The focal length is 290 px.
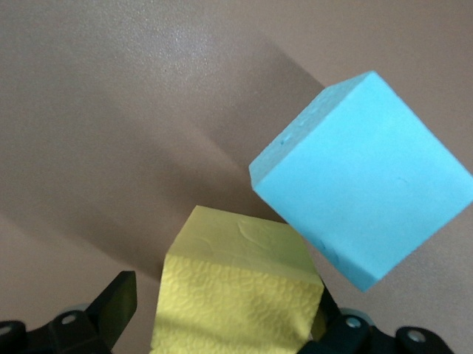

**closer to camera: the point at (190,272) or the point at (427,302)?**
the point at (190,272)

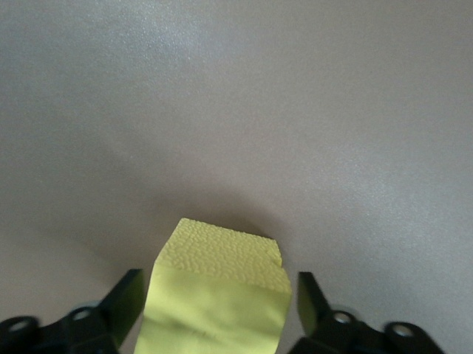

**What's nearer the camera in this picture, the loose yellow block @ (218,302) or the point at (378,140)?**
the loose yellow block @ (218,302)

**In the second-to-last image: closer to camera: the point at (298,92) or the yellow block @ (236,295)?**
the yellow block @ (236,295)

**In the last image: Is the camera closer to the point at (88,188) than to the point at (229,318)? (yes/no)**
no

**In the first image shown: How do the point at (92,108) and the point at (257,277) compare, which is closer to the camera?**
the point at (257,277)

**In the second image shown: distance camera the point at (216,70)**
approximately 16 cm

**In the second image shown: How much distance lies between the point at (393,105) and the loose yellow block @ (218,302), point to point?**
approximately 14 cm

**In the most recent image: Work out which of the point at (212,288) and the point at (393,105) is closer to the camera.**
the point at (212,288)

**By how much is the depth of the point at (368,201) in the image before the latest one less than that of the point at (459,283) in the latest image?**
8 cm

